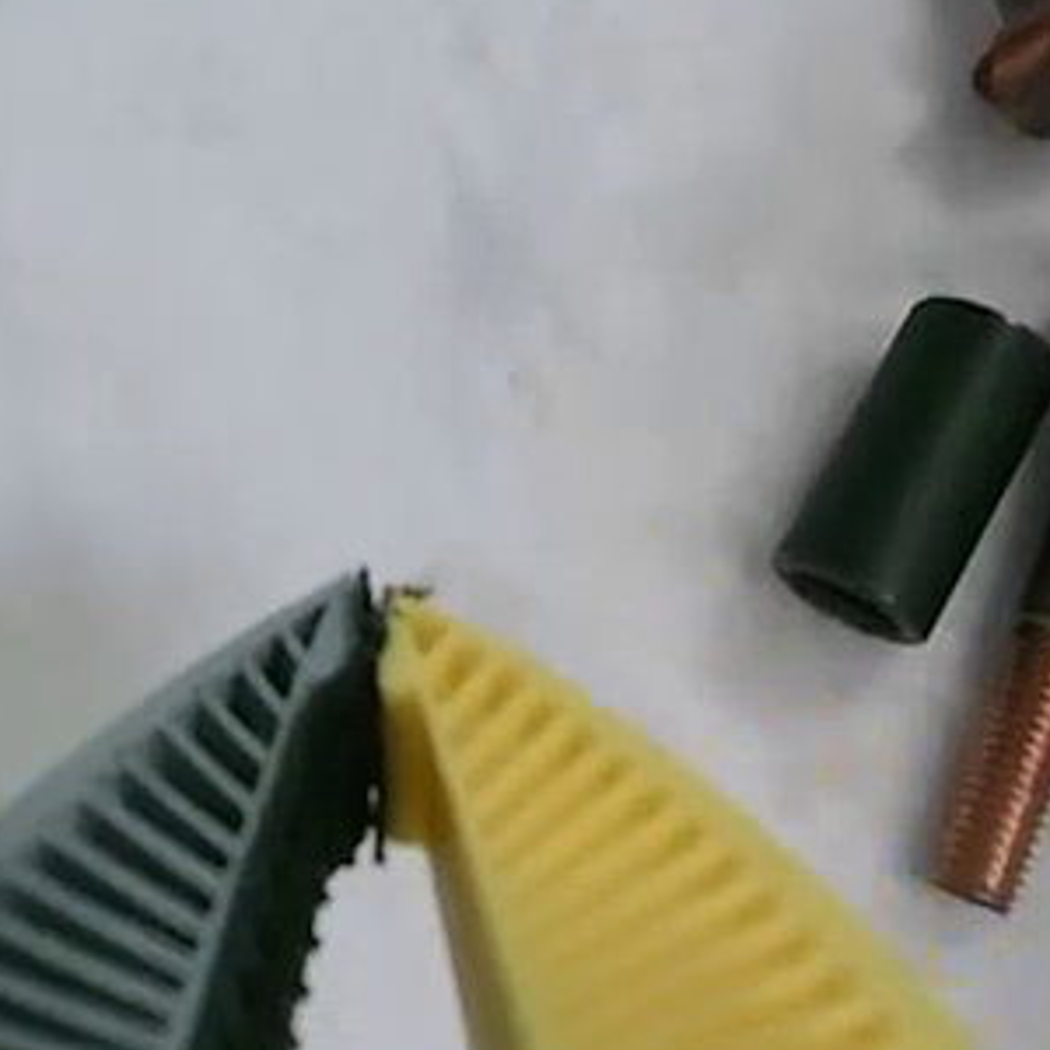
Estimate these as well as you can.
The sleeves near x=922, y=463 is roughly 17 mm across.
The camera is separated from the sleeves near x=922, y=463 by 164 mm.
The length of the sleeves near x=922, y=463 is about 37 mm.
